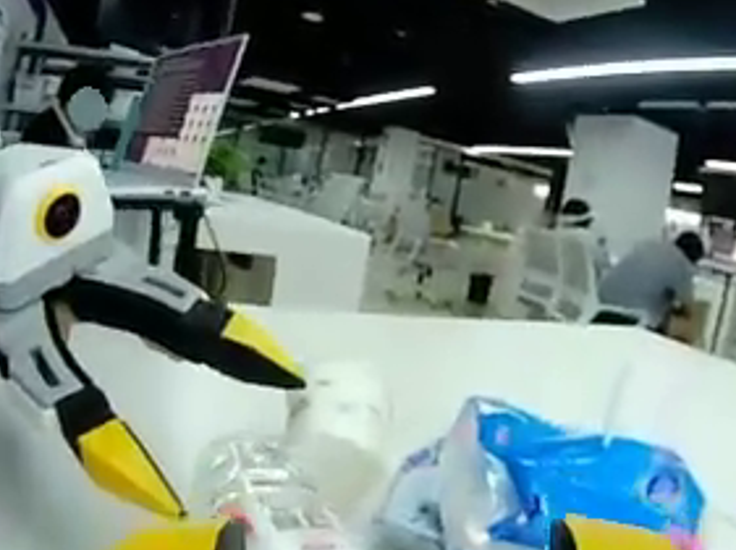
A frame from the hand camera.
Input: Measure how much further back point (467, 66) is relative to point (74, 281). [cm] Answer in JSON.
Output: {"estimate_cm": 468}
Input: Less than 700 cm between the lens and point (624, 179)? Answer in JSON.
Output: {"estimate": true}
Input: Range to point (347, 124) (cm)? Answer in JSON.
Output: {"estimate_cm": 532}
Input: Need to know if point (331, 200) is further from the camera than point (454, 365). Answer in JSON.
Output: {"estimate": true}
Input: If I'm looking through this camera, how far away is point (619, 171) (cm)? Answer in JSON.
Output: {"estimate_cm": 480}
